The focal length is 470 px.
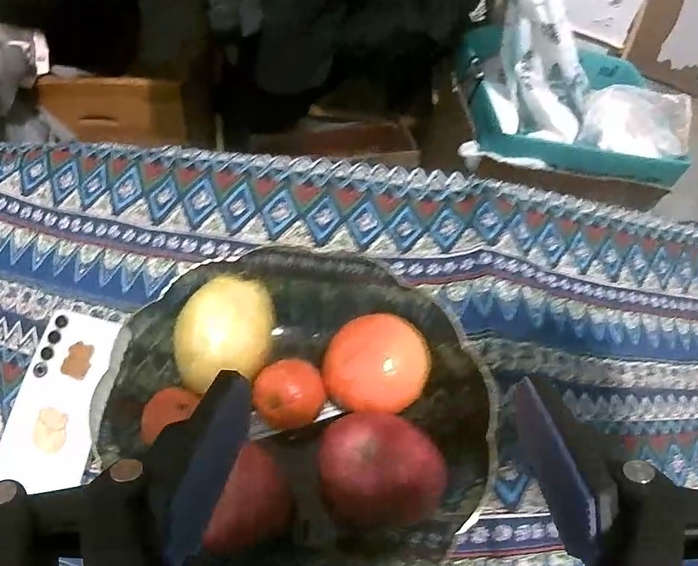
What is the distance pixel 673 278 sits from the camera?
39.9cm

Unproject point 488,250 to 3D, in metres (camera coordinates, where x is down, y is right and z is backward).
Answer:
(-0.025, 0.111, -0.356)

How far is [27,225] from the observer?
1.135 ft

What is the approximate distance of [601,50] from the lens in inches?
27.13

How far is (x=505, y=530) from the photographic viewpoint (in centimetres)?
24.2

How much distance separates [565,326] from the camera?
0.347 meters

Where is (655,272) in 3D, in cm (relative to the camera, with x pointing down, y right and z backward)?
(-0.7, 31.2, -39.8)

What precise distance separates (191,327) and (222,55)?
0.479 m

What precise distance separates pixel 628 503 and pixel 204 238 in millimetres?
359

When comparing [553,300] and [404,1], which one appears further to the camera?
[404,1]

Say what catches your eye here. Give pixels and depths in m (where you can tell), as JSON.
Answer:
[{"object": "teal bin", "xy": [573, 140]}, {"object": "cardboard box", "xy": [112, 106], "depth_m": 0.734}, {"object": "dark bowl", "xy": [478, 426], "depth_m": 0.259}, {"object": "yellow fruit", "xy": [226, 332], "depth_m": 0.267}, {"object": "white phone", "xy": [56, 411], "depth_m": 0.272}]

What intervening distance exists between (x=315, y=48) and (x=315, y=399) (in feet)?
1.433

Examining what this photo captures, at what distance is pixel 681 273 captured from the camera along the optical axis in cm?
40.1

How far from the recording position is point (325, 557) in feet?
0.819

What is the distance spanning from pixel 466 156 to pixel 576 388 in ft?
1.105

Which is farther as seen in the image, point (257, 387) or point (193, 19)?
point (193, 19)

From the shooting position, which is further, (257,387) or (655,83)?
(655,83)

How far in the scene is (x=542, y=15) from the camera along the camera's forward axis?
469 mm
